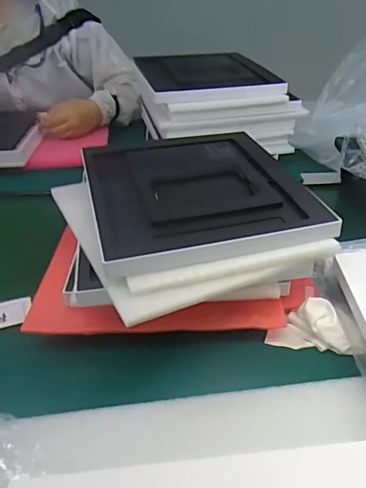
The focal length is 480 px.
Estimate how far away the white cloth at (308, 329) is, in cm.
52.5
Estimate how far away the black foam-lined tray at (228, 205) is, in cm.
58.8
